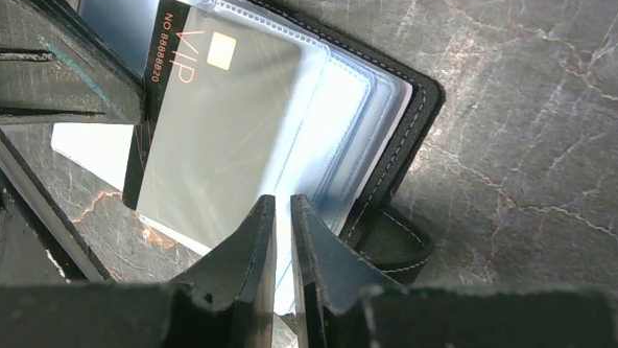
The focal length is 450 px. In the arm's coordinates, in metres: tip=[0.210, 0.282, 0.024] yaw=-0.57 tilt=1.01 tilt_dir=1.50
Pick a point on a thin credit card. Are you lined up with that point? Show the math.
Thin credit card: at (220, 67)
Spot straight below the gripper: (313, 198)
Error right in the picture ~ -0.021 m
Error up in the picture ~ 0.046 m
Picture right, in the arm's axes = (cos(yaw), sin(yaw)) = (cos(-0.57), sin(-0.57)) = (0.842, -0.540)
Picture up, in the arm's axes = (-sin(yaw), cos(yaw)) = (0.540, 0.842)
Move = error right * picture right + error up * picture up = -0.021 * (0.842, -0.540) + 0.046 * (0.540, 0.842) = (0.007, 0.050) m
Goal = tip + move = (0.210, 0.282) + (0.007, 0.050) = (0.217, 0.332) m
Length of the move = sqrt(0.007**2 + 0.050**2) = 0.050 m
Lined up (within 0.02 m)? 0.050 >= 0.02, so no
